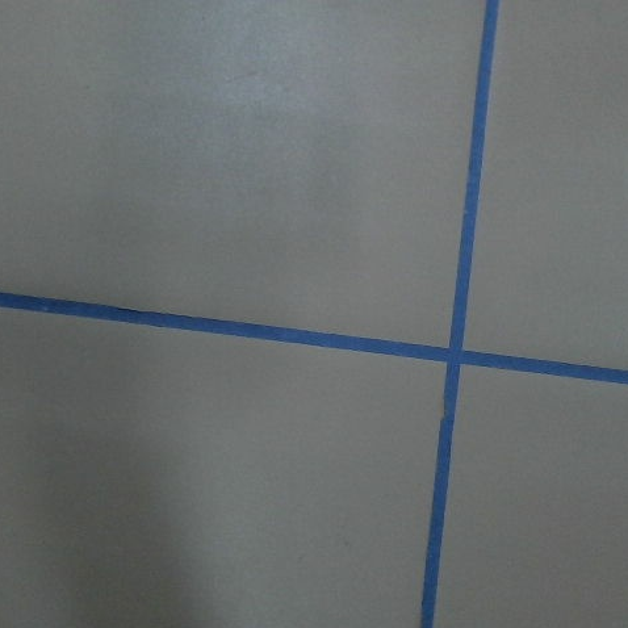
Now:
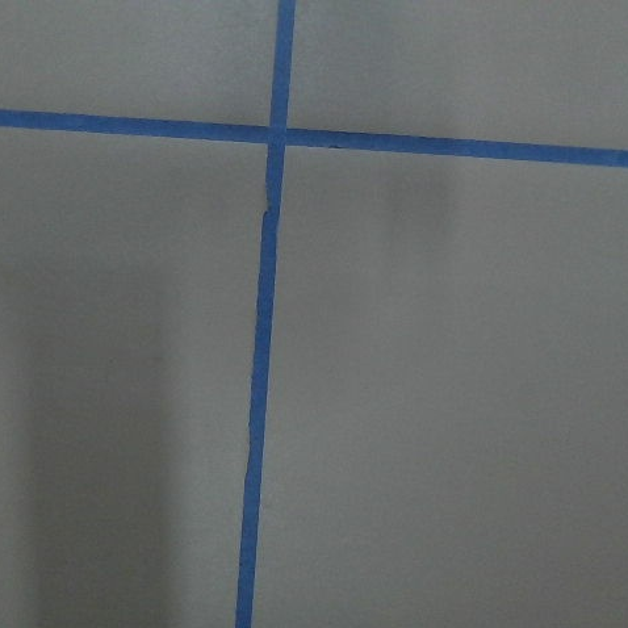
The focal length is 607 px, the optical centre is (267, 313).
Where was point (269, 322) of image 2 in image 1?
[441, 512]
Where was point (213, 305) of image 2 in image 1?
[395, 495]
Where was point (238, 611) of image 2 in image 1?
out of view
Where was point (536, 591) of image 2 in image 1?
out of view
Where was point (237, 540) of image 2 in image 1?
out of view
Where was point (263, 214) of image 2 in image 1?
[440, 419]
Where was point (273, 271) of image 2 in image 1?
[446, 468]
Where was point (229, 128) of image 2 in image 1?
[415, 346]
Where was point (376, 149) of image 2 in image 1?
[531, 370]
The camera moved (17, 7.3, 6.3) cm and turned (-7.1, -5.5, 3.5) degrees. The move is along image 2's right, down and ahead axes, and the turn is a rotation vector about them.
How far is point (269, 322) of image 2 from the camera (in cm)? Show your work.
Same point in image 1: (441, 512)
Lens distortion: small
Without the rotation = (441, 512) rotated by (7.1, 5.5, -3.5) degrees = (509, 424)
Disparity in x = 509 - 269 = 240 px
Pixels from centre = 509 - 267 = 242 px
Depth = (focal length · move right - pixels from centre · move ahead) / disparity = (607 · 17 - 242 · 6.3) / 240 = (10319 - 1524.6) / 240 = 8794.4 / 240 = 36.6 cm
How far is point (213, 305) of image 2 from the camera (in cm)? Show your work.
Same point in image 1: (395, 495)
Lens distortion: small
Without the rotation = (395, 495) rotated by (7.1, 5.5, -3.5) degrees = (461, 409)
Disparity in x = 461 - 213 = 248 px
Pixels from centre = 461 - 267 = 194 px
Depth = (focal length · move right - pixels from centre · move ahead) / disparity = (607 · 17 - 194 · 6.3) / 248 = (10319 - 1222.2) / 248 = 9096.8 / 248 = 36.7 cm
